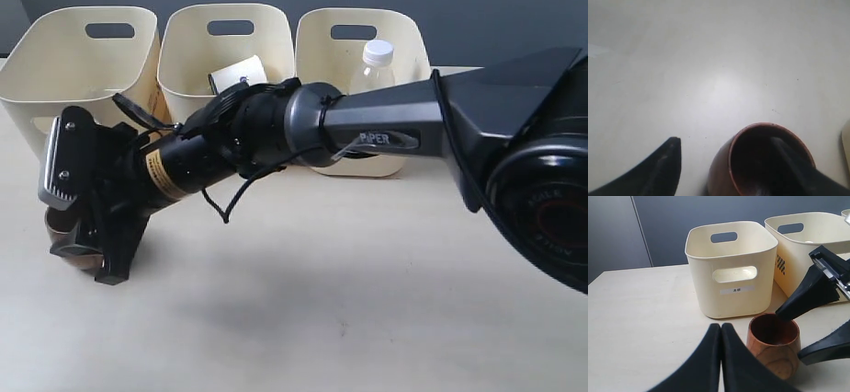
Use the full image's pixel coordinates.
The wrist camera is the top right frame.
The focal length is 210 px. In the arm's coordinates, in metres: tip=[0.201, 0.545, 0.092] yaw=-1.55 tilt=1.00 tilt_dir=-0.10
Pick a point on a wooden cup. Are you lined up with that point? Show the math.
Wooden cup: pixel (723, 173)
Going straight down, the gripper lands at: (711, 178)
Offset right in the image ≈ 0.006 m
Offset up in the image ≈ 0.000 m
Image right, in the arm's axes = (cos(yaw), sin(yaw)) = (cos(-1.55), sin(-1.55)) = (0.021, -1.000)
Image up, in the arm's axes = (-sin(yaw), cos(yaw)) = (1.000, 0.021)
Move = offset right × image right + offset up × image up = 0.006 × (0.021, -1.000) + 0.000 × (1.000, 0.021) = (0.000, -0.006) m
New position = tip + move = (0.201, 0.545) + (0.000, -0.006) = (0.201, 0.539) m
Distance to move = √(0.000² + (-0.006)²) = 0.006 m
Lined up (within 0.02 m)? 0.006 < 0.02, so yes
